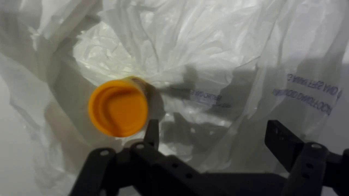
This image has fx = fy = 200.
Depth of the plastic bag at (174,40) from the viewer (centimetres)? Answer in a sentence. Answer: The plastic bag at (174,40) sits 20.1 centimetres from the camera.
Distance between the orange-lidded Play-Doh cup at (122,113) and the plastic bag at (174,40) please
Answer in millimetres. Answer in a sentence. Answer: From the orange-lidded Play-Doh cup at (122,113) to the plastic bag at (174,40) it is 89 millimetres.
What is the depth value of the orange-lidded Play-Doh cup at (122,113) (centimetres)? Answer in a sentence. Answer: The estimated depth of the orange-lidded Play-Doh cup at (122,113) from the camera is 17.3 centimetres.
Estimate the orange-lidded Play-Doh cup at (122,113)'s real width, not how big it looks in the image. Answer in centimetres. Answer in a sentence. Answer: From the image, the width of the orange-lidded Play-Doh cup at (122,113) is estimated at 5.1 centimetres.
